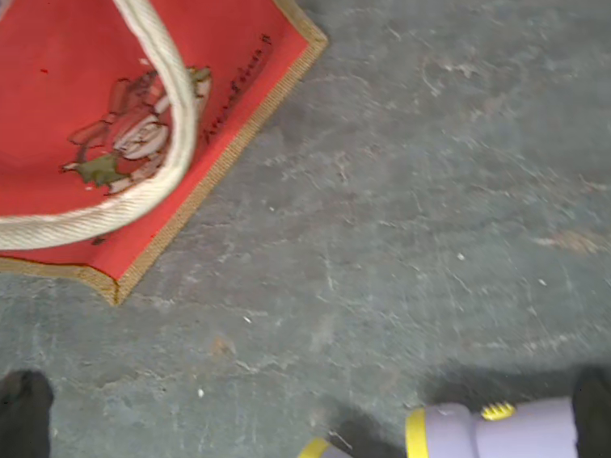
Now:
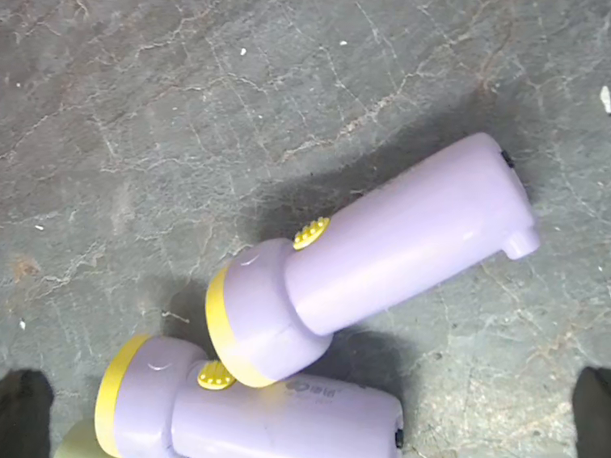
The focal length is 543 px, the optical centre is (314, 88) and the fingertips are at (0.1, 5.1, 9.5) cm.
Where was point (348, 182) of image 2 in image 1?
[521, 387]
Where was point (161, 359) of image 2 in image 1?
out of view
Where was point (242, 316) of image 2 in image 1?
[439, 455]
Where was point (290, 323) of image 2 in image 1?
out of view
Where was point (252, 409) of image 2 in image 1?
out of view
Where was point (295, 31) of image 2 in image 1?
[506, 259]
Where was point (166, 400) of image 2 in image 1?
out of view
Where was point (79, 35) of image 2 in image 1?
[334, 194]
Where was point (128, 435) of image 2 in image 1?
out of view
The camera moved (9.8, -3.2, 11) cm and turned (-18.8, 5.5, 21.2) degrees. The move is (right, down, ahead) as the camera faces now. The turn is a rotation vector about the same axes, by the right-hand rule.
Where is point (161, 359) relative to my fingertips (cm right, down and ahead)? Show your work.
In image 1: out of view, so can't triangulate
Depth by eye: about 22.4 cm
Right of the camera: about -6.3 cm
Down from the camera: about 10.4 cm
From the fingertips = (right, down, depth) - fingertips = (-6.3, 10.4, 22.4) - (0.1, 5.1, 9.5) = (-6.4, 5.3, 12.9) cm
Would the fingertips close on that exact spot? no
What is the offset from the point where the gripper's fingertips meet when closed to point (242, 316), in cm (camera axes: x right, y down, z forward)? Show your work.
In image 1: (439, 455)
Lens distortion: small
Without the rotation = (439, 455) rotated by (18.8, -5.5, -21.2) degrees = (449, 186)
Shift in x = 449 - 242 = 207 px
Pixels from centre = 449 - 314 = 135 px
Depth = (focal length * move right - pixels from centre * move ahead) / shift = (543 * 9.8 - 135 * 11) / 207 = (5321.4 - 1485) / 207 = 3836.4 / 207 = 18.5 cm
Right of the camera: about -2.5 cm
Down from the camera: about 7.3 cm
From the fingertips = (right, down, depth) - fingertips = (-2.5, 7.3, 18.5) - (0.1, 5.1, 9.5) = (-2.6, 2.2, 9.0) cm
Would the fingertips close on that exact spot? no
